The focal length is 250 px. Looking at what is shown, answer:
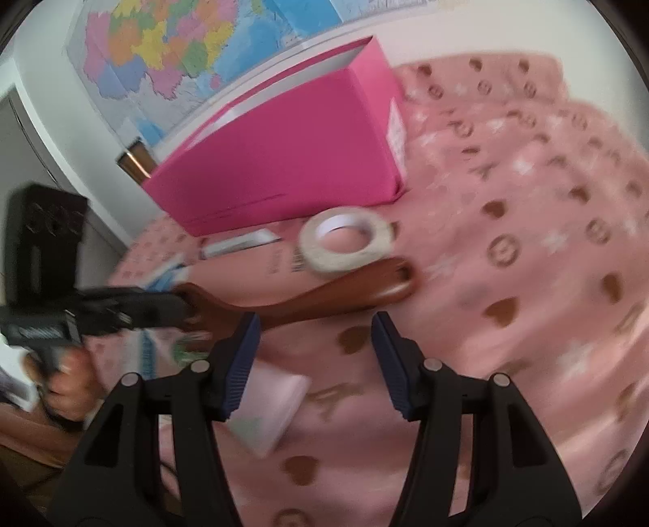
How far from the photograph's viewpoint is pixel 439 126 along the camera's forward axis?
22.0cm

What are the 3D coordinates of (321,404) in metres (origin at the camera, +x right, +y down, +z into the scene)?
(0.003, 0.072, 0.105)

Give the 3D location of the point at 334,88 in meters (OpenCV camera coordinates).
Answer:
(0.011, -0.094, 0.118)

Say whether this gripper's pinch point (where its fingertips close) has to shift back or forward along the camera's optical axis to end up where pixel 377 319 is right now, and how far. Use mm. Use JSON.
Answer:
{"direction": "back", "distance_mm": 23}

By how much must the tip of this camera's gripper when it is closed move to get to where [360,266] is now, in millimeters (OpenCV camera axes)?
(24, -30, 9)

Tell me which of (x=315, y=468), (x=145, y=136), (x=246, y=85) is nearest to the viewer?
(x=315, y=468)

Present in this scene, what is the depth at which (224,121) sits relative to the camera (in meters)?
0.38

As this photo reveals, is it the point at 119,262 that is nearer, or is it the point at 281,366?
the point at 281,366

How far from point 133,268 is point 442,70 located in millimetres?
621

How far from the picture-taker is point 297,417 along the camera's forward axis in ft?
0.34

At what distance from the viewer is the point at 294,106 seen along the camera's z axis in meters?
0.13

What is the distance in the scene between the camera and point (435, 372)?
68 mm

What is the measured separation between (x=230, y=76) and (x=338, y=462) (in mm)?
545

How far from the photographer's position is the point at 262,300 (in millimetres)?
154

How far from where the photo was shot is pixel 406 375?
0.07 m

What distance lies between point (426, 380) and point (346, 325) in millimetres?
67

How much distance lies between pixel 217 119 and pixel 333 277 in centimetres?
37.8

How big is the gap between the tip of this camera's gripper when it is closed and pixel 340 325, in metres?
0.01

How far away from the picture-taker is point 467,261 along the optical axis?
0.390 ft

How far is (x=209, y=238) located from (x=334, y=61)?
304mm

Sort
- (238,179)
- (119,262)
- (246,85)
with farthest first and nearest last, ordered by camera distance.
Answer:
1. (119,262)
2. (246,85)
3. (238,179)

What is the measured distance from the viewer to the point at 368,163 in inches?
6.19

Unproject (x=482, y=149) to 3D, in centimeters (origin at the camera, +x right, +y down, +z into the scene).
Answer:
(14.4, -9.1, 16.5)

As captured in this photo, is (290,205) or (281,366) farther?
(290,205)

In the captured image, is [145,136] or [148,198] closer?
[145,136]

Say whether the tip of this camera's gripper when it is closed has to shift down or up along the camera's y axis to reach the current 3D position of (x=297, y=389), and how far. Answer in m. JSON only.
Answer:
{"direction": "down", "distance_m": 0.032}

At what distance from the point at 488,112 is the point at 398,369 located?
0.956ft
